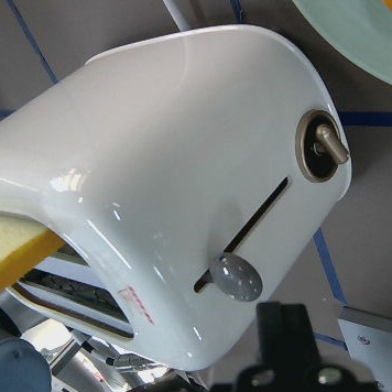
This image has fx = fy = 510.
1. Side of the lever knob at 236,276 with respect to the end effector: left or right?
left
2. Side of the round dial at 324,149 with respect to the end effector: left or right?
right
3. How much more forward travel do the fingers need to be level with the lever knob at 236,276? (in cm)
6.2
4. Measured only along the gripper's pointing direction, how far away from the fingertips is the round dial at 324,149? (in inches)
5.5
